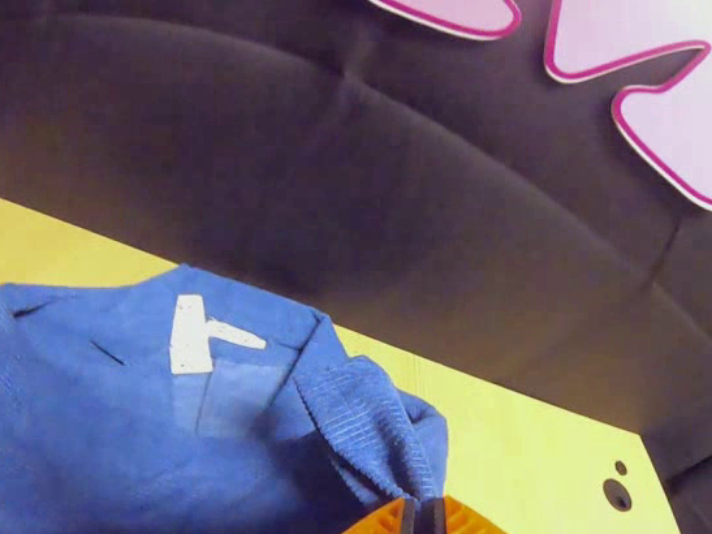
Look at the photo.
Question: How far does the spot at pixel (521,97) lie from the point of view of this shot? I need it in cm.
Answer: 26.2 cm

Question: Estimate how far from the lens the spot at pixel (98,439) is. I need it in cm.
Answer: 21.2 cm

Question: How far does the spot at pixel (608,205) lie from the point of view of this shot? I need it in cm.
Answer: 29.4 cm

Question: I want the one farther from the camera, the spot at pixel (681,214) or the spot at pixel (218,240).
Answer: the spot at pixel (218,240)

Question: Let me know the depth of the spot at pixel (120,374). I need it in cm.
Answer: 26.5 cm

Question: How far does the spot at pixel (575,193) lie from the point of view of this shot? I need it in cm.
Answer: 29.5 cm

